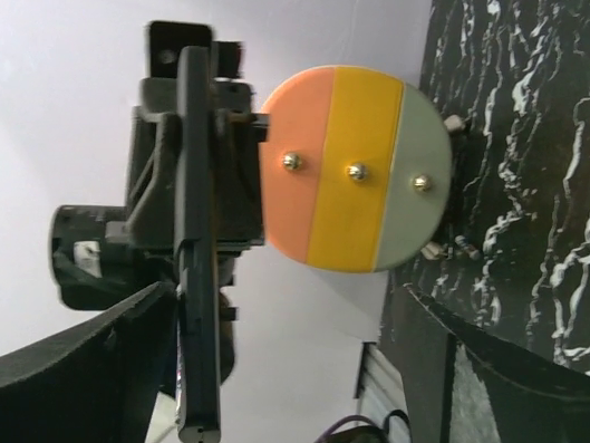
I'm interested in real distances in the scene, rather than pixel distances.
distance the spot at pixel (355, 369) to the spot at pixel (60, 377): 745 millimeters
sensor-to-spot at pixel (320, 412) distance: 776 millimeters
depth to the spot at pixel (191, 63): 193 millimeters
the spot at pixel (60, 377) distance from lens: 82 millimeters
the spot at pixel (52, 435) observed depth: 79 millimeters
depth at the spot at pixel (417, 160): 549 millimeters
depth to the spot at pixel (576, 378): 73 millimeters
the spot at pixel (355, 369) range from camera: 782 millimeters
